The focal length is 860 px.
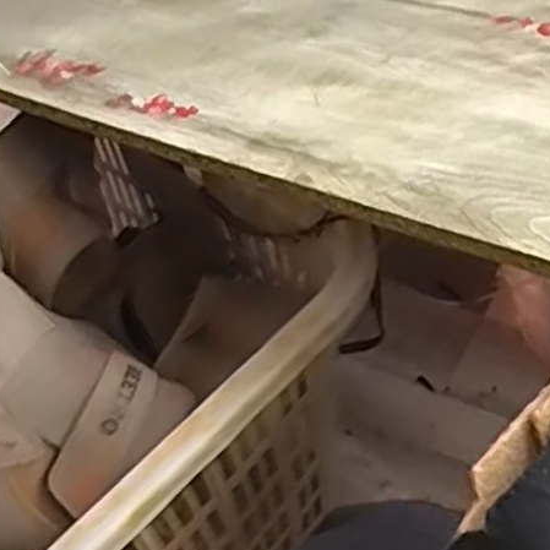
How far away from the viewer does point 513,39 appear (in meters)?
0.611

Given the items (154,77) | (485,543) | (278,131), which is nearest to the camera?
(485,543)

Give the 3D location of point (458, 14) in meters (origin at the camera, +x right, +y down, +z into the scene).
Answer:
(0.142, -0.202, 0.644)

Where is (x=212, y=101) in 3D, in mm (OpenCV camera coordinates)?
(-45, -126, 617)

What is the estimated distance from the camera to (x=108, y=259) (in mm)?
749

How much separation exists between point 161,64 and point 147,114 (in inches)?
2.19

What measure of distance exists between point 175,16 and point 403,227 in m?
0.310

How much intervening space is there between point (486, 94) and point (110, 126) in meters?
0.268

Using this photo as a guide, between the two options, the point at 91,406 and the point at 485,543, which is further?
the point at 91,406

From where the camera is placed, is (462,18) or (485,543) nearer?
(485,543)

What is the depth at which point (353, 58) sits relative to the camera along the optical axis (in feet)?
2.066

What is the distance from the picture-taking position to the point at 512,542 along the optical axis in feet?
0.461

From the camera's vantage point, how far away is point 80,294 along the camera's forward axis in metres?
0.759

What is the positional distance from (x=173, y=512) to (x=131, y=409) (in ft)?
0.310

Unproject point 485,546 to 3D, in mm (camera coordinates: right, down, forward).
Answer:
(35, 44, 141)

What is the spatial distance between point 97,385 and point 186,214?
0.285 meters

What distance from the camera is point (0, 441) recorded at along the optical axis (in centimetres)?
58.6

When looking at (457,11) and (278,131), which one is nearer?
(278,131)

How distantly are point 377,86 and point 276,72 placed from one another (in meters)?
0.079

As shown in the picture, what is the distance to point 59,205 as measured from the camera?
2.334 ft

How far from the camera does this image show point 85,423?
60.2 cm

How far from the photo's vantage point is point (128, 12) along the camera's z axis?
719mm

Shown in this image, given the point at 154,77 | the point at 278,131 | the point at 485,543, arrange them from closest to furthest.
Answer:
1. the point at 485,543
2. the point at 278,131
3. the point at 154,77
